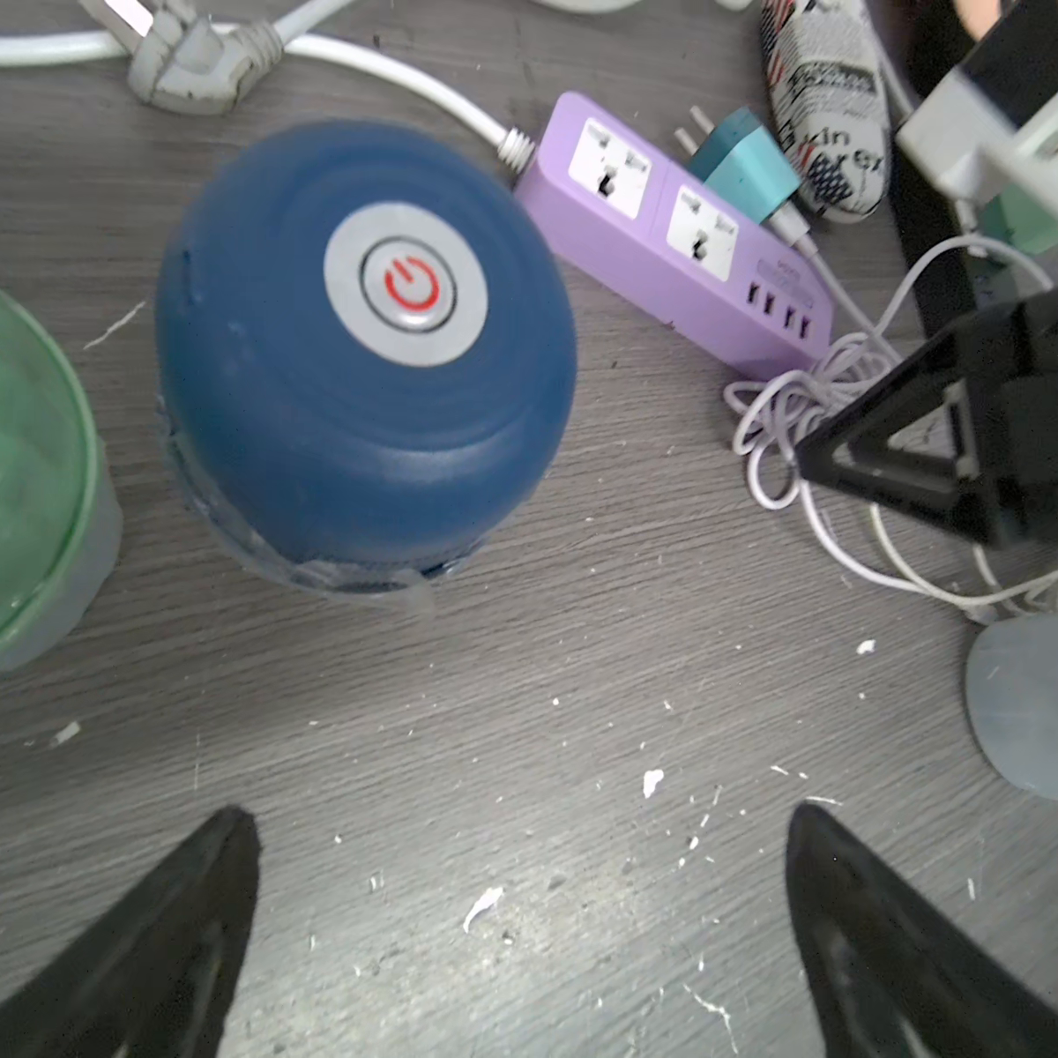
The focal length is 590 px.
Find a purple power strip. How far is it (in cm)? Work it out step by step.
Pixel: (629, 218)
Edge pixels: (537, 150), (820, 358)
Size in the image = √((820 - 537)² + (358 - 150)²) = 351 px
Physical size ≈ 15.2 cm
Depth = focal length × physical size / size in the image = 590 × 15.2 / 351 = 25.5 cm
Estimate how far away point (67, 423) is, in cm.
11.6
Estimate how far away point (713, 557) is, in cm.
26.1
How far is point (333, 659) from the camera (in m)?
0.191
